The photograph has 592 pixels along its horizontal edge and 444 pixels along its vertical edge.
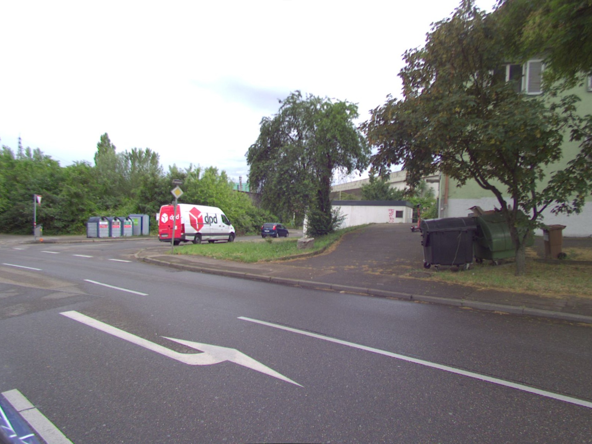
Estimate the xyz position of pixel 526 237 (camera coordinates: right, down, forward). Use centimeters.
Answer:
(609, 40, 988)

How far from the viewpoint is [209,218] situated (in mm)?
25531

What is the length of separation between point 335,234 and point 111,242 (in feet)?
59.3

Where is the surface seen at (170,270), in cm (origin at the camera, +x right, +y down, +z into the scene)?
(-430, 162, 1258)

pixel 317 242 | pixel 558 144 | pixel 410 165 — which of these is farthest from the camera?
pixel 317 242

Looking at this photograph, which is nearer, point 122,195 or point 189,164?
point 122,195

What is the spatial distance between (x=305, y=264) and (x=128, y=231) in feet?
78.4

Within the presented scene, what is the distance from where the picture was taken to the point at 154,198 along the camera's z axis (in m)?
37.2

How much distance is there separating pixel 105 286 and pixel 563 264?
11.5 meters

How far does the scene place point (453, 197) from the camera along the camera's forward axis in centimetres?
1588

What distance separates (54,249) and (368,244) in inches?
713

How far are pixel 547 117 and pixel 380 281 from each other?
4.86 m

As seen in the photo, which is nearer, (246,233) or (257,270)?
(257,270)

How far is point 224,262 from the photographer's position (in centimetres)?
1343

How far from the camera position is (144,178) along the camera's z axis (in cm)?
3746

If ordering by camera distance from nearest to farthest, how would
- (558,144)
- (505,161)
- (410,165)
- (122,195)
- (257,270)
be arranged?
(558,144) < (505,161) < (410,165) < (257,270) < (122,195)

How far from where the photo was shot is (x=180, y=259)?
1418cm

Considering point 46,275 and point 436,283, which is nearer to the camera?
point 436,283

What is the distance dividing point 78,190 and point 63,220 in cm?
309

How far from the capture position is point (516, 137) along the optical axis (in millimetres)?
8480

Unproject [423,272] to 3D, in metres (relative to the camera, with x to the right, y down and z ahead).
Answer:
(3.44, 1.34, 10.03)

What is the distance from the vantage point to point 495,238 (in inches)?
386

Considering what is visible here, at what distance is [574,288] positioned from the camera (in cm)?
776
